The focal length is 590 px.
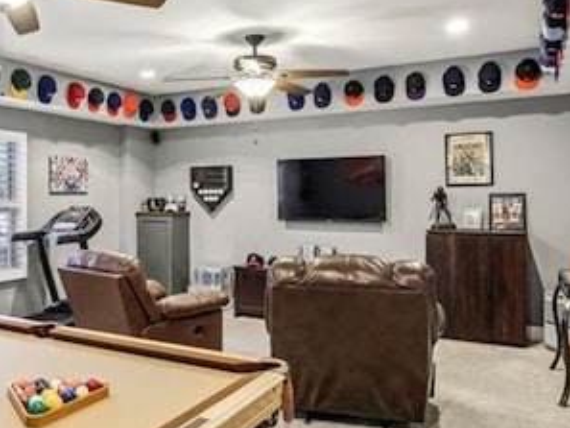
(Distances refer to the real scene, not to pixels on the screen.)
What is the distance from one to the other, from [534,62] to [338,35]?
6.17 ft

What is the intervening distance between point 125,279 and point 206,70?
9.93 ft

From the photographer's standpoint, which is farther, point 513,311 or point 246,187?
point 246,187

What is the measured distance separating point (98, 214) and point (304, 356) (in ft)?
13.1

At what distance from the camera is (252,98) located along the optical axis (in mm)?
5133

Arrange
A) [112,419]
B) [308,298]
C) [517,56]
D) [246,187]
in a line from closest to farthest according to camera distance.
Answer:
[112,419] → [308,298] → [517,56] → [246,187]

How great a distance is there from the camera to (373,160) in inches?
268

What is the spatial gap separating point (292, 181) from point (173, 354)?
4.97m

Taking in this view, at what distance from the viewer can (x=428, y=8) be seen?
4.40 m

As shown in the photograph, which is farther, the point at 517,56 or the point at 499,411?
the point at 517,56

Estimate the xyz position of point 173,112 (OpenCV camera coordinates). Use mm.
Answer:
(-1431, -1288, 7289)

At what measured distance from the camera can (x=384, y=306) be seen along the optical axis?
11.6 feet

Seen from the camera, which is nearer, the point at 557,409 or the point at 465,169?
the point at 557,409

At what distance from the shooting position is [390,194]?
6855 millimetres

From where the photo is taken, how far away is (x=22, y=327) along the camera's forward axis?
2.65m

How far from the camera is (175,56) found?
548cm

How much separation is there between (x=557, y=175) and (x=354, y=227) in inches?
80.7

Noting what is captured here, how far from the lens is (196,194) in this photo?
7.79 m

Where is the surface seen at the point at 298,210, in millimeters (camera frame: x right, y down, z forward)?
(115, -47, 7119)

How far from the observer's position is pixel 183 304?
13.7 feet

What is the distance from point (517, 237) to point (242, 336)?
2721 mm

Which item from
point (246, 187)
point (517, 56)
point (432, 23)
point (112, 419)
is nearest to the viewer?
point (112, 419)

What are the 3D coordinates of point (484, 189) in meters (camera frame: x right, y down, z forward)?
(1.99, -0.26, 6.52)
